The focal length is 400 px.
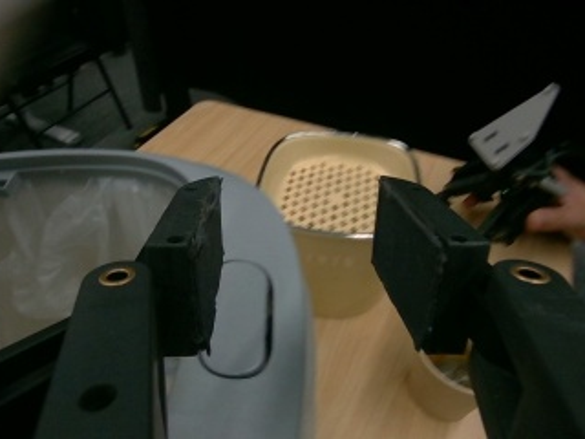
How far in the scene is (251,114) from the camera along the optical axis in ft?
2.27

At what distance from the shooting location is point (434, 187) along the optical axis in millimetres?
544

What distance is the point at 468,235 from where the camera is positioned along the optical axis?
0.08 m

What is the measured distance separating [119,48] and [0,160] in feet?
8.63

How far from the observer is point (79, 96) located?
6.890 feet

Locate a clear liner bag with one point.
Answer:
(70, 240)

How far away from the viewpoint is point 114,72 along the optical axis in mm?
2287

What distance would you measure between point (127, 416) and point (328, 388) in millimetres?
337

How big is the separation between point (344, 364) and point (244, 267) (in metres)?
0.27

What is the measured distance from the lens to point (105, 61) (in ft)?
7.84

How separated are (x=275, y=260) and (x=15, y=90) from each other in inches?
69.04

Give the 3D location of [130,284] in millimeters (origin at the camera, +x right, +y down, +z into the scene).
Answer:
(-29, 12, 69)

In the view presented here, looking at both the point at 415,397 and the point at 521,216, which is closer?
the point at 415,397

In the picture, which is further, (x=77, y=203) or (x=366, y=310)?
(x=366, y=310)

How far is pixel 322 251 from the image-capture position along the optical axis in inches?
13.00

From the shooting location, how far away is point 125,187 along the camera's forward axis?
0.19 metres

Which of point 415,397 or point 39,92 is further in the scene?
point 39,92

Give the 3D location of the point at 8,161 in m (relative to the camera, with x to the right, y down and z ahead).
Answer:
(-0.135, -0.027, 0.180)
